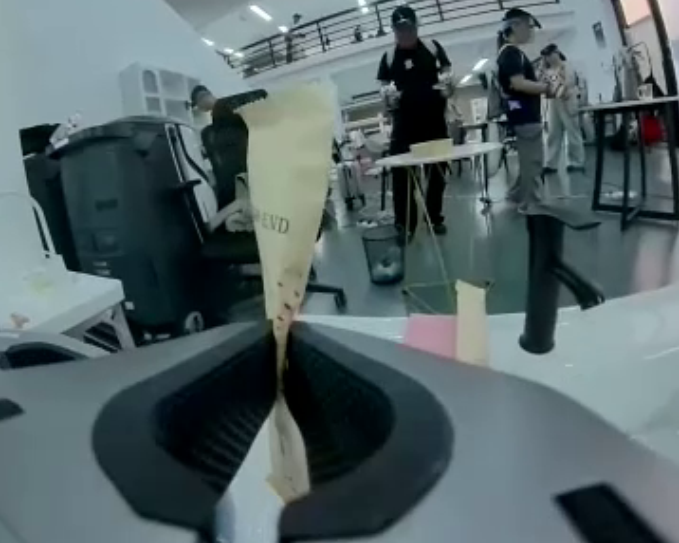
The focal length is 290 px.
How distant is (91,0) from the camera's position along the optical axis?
1183 millimetres

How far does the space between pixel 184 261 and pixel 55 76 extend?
194.1 centimetres

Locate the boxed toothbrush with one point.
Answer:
(283, 179)

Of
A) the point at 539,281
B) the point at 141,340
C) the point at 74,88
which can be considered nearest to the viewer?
the point at 539,281

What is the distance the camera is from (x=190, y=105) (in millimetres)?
2439

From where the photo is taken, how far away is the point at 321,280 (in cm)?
169.3

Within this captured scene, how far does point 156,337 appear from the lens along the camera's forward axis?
1116mm

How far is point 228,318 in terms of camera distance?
1.395 m

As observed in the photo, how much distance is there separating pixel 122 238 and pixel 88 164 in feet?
1.148

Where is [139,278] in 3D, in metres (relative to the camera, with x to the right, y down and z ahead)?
(-0.819, 0.071, 1.042)

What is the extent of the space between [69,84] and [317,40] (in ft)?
15.783

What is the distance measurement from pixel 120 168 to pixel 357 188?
257.2 centimetres

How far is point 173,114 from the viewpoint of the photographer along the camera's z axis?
220.6cm

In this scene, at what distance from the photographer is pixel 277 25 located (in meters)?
4.287

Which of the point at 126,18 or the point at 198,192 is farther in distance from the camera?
the point at 126,18

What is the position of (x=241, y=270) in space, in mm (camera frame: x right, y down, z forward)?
(-550, 10, 1594)

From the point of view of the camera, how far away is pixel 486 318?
40.4 centimetres

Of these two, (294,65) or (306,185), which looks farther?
(294,65)
